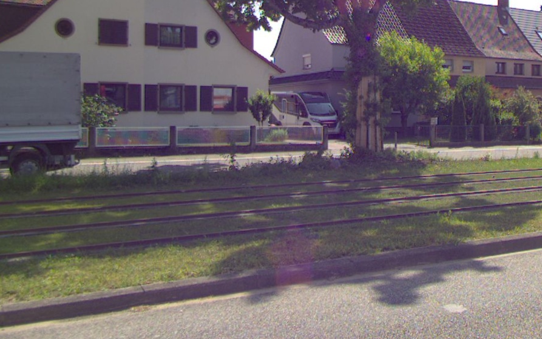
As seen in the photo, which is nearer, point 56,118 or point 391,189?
point 391,189

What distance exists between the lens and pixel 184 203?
10344mm

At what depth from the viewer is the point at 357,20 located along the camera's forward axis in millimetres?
17512

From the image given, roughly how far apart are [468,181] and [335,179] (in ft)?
9.58

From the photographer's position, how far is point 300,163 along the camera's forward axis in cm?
1521

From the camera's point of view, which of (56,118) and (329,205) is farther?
(56,118)

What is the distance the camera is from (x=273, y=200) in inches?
400

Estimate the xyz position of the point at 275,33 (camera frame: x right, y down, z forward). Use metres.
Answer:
(0.39, -9.60, 43.53)

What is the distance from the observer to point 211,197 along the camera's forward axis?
10742 millimetres

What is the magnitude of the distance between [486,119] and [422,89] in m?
5.73

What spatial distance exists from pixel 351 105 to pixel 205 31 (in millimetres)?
15311

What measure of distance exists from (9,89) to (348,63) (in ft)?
29.8

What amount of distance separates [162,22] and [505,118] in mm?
18285

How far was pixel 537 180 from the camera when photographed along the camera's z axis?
12.6 meters

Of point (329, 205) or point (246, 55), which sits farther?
point (246, 55)

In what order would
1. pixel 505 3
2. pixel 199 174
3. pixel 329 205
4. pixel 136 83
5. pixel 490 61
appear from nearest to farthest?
pixel 329 205
pixel 199 174
pixel 136 83
pixel 490 61
pixel 505 3

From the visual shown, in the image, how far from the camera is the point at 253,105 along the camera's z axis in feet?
94.9

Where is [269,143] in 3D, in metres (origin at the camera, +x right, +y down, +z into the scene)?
(-0.03, -1.04, 24.72)

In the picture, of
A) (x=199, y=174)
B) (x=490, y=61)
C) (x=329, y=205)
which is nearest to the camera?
(x=329, y=205)

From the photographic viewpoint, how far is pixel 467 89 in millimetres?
32109

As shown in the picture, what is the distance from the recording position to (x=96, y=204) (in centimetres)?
1020

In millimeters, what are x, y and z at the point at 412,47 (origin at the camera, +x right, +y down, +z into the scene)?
(8332, -6886, 34093)

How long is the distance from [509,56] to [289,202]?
127 feet
